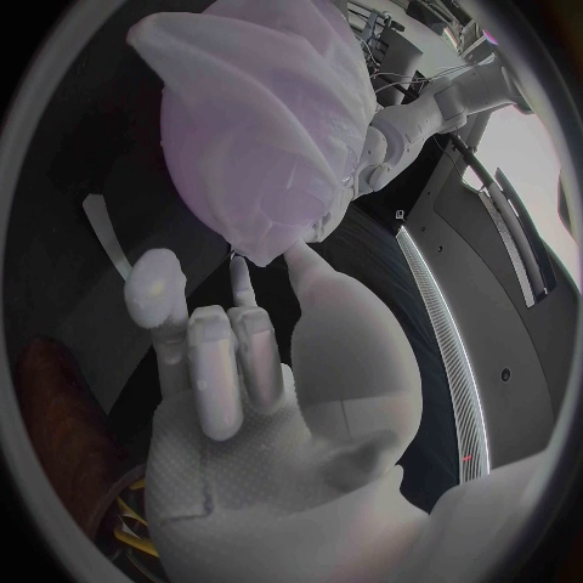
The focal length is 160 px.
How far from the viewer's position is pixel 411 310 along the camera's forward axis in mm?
1158

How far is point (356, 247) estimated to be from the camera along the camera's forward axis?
4.397 ft

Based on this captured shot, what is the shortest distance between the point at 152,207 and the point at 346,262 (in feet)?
3.783

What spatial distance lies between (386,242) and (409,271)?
414 mm

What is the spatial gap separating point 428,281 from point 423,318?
477 millimetres

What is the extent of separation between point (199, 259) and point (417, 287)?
206.5 cm

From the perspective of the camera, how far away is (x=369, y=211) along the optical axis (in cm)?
217.9

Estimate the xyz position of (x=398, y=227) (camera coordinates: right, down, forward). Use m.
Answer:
(1.800, -0.808, 2.185)

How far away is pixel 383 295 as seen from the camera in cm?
108.4

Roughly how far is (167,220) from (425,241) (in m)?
2.395

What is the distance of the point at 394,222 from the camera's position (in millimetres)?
2175

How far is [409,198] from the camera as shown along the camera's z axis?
75.10 inches

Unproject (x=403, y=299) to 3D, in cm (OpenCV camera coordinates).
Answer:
(101.7, 6.0, 120.7)

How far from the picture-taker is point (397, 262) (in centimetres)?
161.3

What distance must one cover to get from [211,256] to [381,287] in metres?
1.240

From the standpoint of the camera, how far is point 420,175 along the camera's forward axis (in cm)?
167.8

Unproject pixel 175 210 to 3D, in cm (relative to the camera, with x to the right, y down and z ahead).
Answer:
(-12.6, -7.3, 15.3)

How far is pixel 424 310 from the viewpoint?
128.4cm
